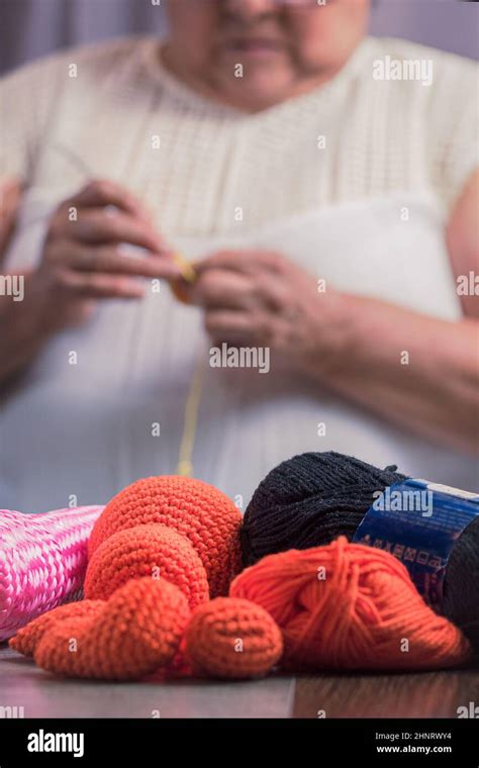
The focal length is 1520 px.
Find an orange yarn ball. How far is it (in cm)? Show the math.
Pixel: (350, 609)
Endpoints: (241, 575), (469, 652)
Apparent size = √((469 - 241)² + (652 - 575)²) = 241 px
Real size ≈ 12.2 cm
Depth = focal length · real size / apparent size = 1520 · 12.2 / 241 = 76.9 cm
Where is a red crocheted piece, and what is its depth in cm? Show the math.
Pixel: (117, 634)
Endpoints: (38, 664), (186, 607)
Apparent size = √((186 - 38)² + (664 - 607)²) = 159 px
Real size ≈ 7.9 cm
Depth = focal length · real size / apparent size = 1520 · 7.9 / 159 = 75.5 cm
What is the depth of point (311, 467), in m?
0.864
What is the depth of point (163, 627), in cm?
75.0
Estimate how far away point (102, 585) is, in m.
0.809
